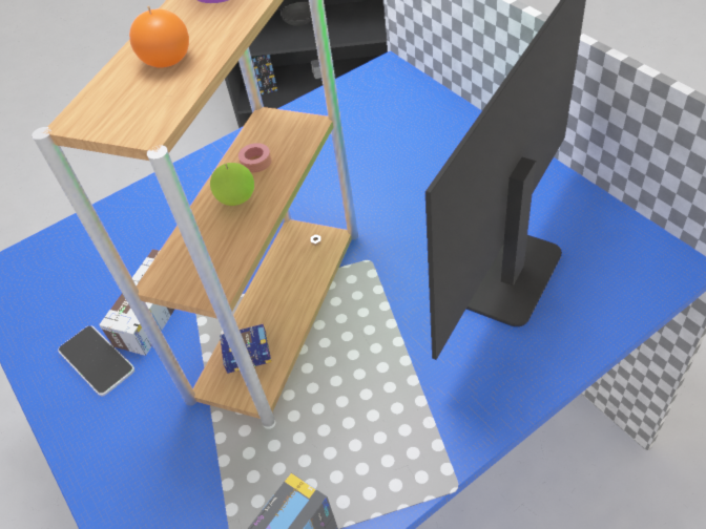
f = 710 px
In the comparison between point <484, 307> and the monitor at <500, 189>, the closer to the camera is the monitor at <500, 189>.
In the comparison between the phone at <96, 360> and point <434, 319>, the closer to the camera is point <434, 319>.
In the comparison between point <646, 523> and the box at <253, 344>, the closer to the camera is the box at <253, 344>.
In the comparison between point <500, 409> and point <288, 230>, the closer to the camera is point <500, 409>.
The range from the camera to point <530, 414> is one hundred seventeen centimetres.
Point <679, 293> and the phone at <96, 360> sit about one hundred nine centimetres from each other.
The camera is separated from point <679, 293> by one hundred thirty centimetres.
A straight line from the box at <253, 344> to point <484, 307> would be forty-three centimetres long.
